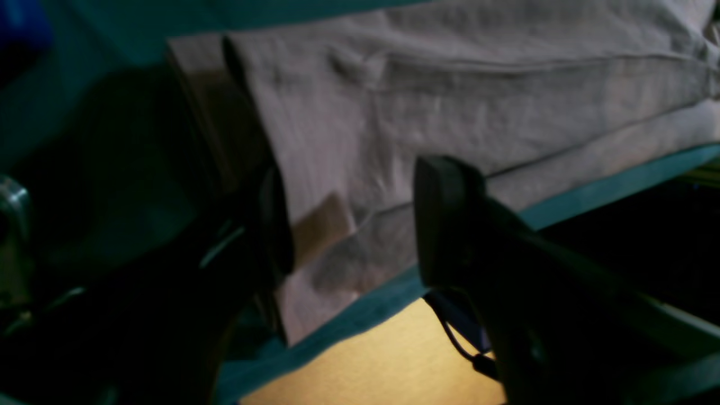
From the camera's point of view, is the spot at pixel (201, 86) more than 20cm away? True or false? False.
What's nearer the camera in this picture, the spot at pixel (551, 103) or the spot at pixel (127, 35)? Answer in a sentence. The spot at pixel (127, 35) is the nearer one.
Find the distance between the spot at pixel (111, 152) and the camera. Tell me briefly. Approximately 11.6cm.
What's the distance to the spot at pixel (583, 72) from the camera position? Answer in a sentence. The spot at pixel (583, 72) sits about 19.4cm away.
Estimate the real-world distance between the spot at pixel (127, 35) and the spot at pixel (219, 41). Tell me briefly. Close to 3.1cm.
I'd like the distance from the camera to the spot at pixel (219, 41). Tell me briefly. About 12.0cm from the camera.
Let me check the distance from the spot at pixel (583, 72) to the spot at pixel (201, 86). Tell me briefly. Estimated: 22.0cm.
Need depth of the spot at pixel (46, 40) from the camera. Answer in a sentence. It's roughly 9.9cm from the lens.
